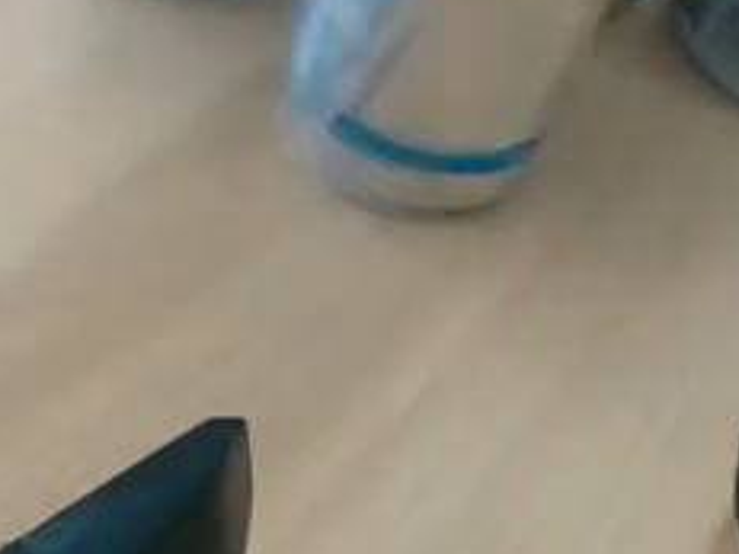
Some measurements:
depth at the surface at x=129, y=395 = 16.0cm.
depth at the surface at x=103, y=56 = 19.9cm.
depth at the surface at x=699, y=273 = 20.1cm.
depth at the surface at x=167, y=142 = 19.1cm.
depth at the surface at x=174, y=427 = 15.8cm.
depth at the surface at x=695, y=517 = 16.9cm.
